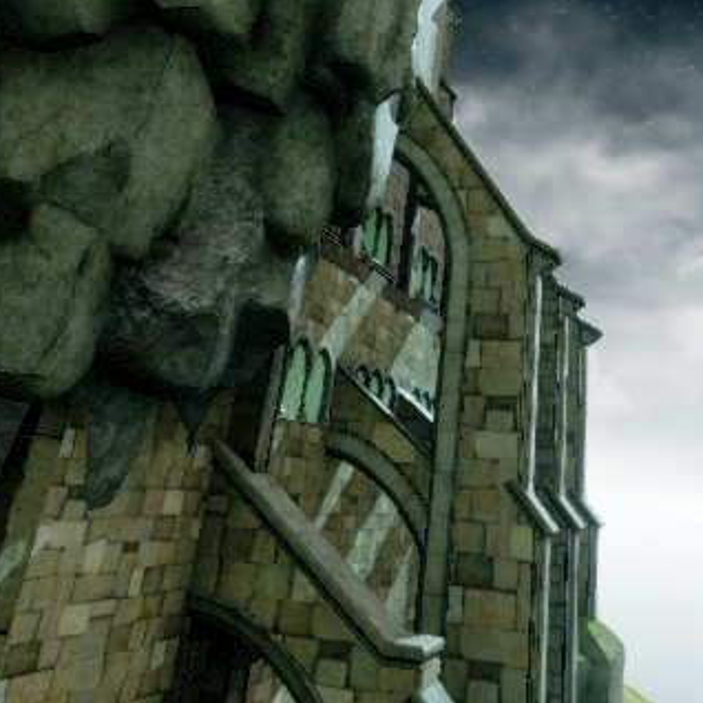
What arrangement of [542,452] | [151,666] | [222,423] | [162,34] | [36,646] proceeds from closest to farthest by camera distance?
1. [162,34]
2. [36,646]
3. [151,666]
4. [222,423]
5. [542,452]

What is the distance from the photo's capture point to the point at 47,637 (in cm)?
1170

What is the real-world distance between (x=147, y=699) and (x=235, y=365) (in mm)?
5394

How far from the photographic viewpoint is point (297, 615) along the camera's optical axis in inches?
525

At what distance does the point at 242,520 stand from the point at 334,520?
17.8 ft

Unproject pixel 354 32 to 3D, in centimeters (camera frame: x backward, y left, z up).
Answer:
(-1159, -2, 550)

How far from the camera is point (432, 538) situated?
16.8 m

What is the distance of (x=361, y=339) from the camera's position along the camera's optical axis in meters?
20.1

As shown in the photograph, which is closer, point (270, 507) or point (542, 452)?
point (270, 507)

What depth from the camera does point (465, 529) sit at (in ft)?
54.3

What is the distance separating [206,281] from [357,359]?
8681 mm

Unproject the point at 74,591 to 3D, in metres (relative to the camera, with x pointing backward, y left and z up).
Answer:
(-12.03, 3.83, -3.27)

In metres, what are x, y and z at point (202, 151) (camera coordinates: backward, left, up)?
(-11.55, 2.35, 3.25)

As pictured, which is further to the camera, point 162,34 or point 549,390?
point 549,390

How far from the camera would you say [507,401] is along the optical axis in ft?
54.6

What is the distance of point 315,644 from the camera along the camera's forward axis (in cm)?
1309

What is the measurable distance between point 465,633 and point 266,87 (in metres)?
11.8

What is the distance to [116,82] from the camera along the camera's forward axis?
1055 cm

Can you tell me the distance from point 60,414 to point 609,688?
58.5 feet

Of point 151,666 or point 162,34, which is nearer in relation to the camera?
point 162,34

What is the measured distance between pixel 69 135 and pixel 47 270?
1.87 metres

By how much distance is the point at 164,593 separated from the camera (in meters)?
13.8

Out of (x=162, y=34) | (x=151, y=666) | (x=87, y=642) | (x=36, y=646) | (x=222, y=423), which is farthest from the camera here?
(x=222, y=423)
